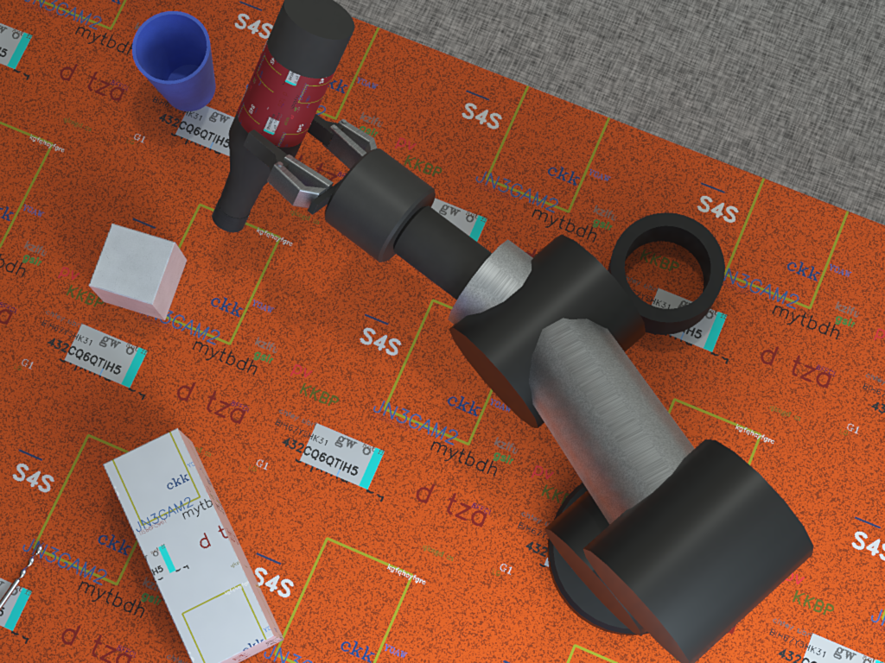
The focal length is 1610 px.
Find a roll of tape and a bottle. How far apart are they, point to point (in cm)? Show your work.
Roll of tape: at (689, 240), depth ≈ 144.5 cm
Bottle: at (282, 97), depth ≈ 129.8 cm
Difference in the image plane ≈ 36.7 cm
Depth difference = 144.5 - 129.8 = 14.7 cm
Straight-line distance = √(difference in the image plane² + depth difference²) = √(36.7² + 14.7²) = 39.5 cm
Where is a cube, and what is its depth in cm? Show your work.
Position in the image: (138, 271)
Edges: (99, 257), (176, 285)
Apparent size = √((176 - 99)² + (285 - 257)²) = 82 px
Real size ≈ 7.4 cm
Distance from the camera = focal length · real size / apparent size = 1610 · 7.4 / 82 = 145.3 cm
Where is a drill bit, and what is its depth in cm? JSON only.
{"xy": [21, 576], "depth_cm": 141.4}
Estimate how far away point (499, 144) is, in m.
1.500
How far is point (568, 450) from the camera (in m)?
1.210
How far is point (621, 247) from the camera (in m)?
1.424
